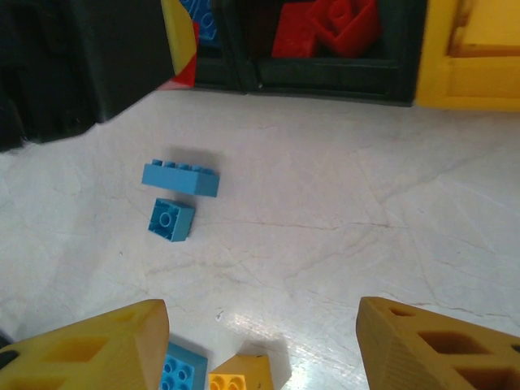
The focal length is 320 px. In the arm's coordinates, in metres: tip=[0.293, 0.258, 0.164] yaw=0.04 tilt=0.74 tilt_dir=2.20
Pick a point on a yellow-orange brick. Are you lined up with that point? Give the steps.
Yellow-orange brick: pixel (238, 377)
Going straight down, the gripper lands at: (356, 270)
Gap right in the image ≈ -0.078 m
Gap up in the image ≈ -0.074 m
Image right, in the arm's axes = (cos(yaw), sin(yaw)) = (cos(0.04), sin(0.04)) = (0.999, 0.040)
Image up, in the arm's axes = (-sin(yaw), cos(yaw)) = (-0.040, 0.999)
Move = gap right × image right + gap up × image up = -0.078 × (0.999, 0.040) + (-0.074) × (-0.040, 0.999) = (-0.075, -0.077) m
Target = tip + move = (0.293, 0.258) + (-0.075, -0.077) = (0.218, 0.181) m
Distance to move = √((-0.075)² + (-0.077)²) = 0.107 m
Lined up (within 0.02 m)? 0.107 ≥ 0.02, so no
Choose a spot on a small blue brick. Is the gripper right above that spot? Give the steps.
Small blue brick: pixel (171, 219)
Going straight down, the gripper lands at: (356, 270)
Gap right in the image ≈ -0.155 m
Gap up in the image ≈ 0.040 m
Image right, in the arm's axes = (cos(yaw), sin(yaw)) = (cos(0.04), sin(0.04)) = (0.999, 0.040)
Image up, in the arm's axes = (-sin(yaw), cos(yaw)) = (-0.040, 0.999)
Move = gap right × image right + gap up × image up = -0.155 × (0.999, 0.040) + 0.040 × (-0.040, 0.999) = (-0.156, 0.034) m
Target = tip + move = (0.293, 0.258) + (-0.156, 0.034) = (0.137, 0.292) m
Distance to move = √((-0.156)² + 0.034²) = 0.160 m
Lined up (within 0.02 m)? 0.160 ≥ 0.02, so no
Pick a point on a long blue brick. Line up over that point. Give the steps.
Long blue brick: pixel (180, 179)
Going straight down, the gripper lands at: (356, 270)
Gap right in the image ≈ -0.134 m
Gap up in the image ≈ 0.073 m
Image right, in the arm's axes = (cos(yaw), sin(yaw)) = (cos(0.04), sin(0.04)) = (0.999, 0.040)
Image up, in the arm's axes = (-sin(yaw), cos(yaw)) = (-0.040, 0.999)
Move = gap right × image right + gap up × image up = -0.134 × (0.999, 0.040) + 0.073 × (-0.040, 0.999) = (-0.137, 0.068) m
Target = tip + move = (0.293, 0.258) + (-0.137, 0.068) = (0.156, 0.326) m
Distance to move = √((-0.137)² + 0.068²) = 0.153 m
Already lined up (within 0.02 m)? 0.153 ≥ 0.02, so no
